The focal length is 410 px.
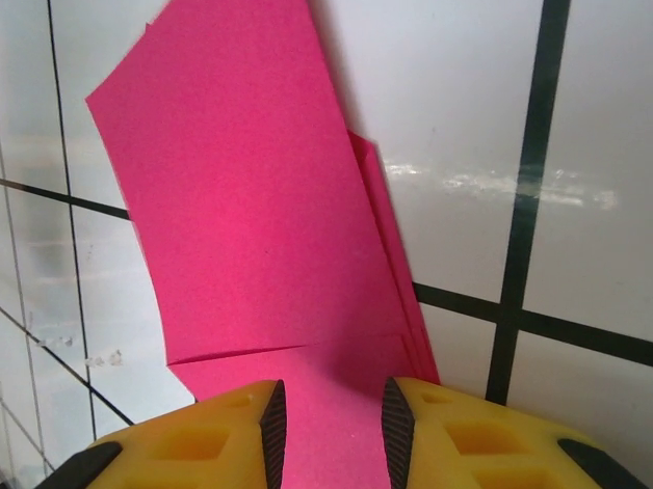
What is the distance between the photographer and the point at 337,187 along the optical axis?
3.60 inches

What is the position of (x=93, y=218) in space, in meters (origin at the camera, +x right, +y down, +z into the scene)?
(-0.103, -0.011, 0.181)

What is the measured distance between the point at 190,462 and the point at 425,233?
0.189 feet

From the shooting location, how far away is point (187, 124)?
0.121 meters

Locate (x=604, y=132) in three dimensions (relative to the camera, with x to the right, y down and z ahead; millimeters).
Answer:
(42, -17, 62)

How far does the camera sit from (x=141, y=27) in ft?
0.440

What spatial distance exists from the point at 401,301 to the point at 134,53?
4.60 inches

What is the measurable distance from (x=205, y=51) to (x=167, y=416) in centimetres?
9.1

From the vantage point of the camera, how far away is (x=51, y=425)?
276mm

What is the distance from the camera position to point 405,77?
8.0 centimetres

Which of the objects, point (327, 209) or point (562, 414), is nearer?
point (562, 414)

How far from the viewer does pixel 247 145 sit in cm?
10.6

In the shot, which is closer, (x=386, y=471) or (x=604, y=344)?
(x=604, y=344)

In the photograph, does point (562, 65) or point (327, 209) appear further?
point (327, 209)

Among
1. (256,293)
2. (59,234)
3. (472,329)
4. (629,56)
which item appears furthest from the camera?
(59,234)

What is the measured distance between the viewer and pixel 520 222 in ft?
0.234

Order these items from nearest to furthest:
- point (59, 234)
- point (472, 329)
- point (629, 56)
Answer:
point (629, 56), point (472, 329), point (59, 234)

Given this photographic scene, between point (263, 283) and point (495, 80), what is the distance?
0.073 meters

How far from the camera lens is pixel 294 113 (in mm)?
95

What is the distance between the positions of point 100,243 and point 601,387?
0.610 ft

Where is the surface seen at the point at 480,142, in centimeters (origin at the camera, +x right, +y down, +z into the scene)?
(2.8, -1.8, 7.3)

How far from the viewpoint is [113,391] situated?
19.8 centimetres
